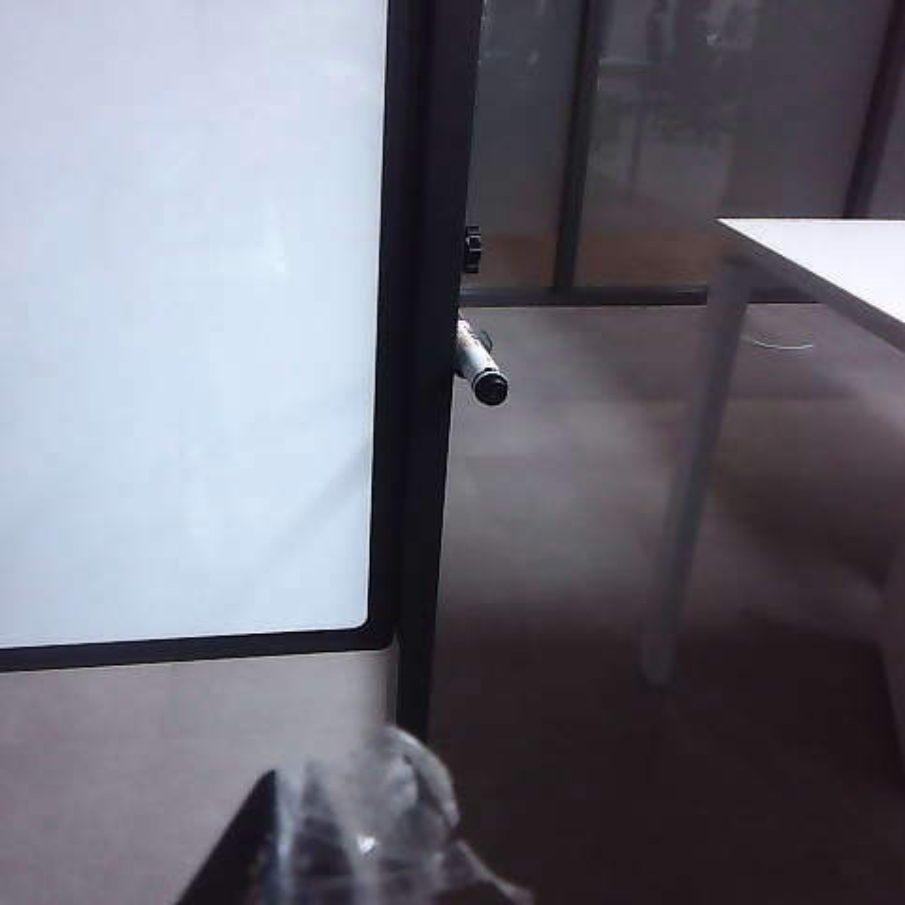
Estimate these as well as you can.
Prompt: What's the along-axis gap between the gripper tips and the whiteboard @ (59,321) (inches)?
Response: 12.3 in

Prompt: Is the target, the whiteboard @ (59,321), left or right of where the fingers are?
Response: Left

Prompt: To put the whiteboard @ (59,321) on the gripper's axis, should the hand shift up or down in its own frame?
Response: Down

